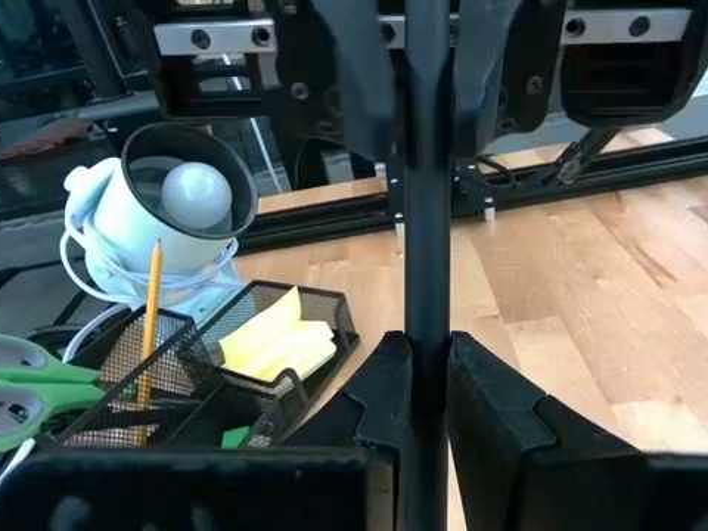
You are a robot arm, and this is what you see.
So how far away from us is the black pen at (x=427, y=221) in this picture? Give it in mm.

97 mm.

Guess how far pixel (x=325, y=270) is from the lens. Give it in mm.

537 mm.

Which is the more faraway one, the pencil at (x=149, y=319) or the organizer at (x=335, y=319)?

The organizer.

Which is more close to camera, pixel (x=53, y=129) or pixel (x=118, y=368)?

Pixel (x=118, y=368).

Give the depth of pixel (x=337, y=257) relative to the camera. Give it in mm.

557 mm.

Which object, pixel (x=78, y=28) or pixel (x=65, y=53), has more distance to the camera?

Pixel (x=65, y=53).

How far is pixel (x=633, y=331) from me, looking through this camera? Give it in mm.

364 mm.

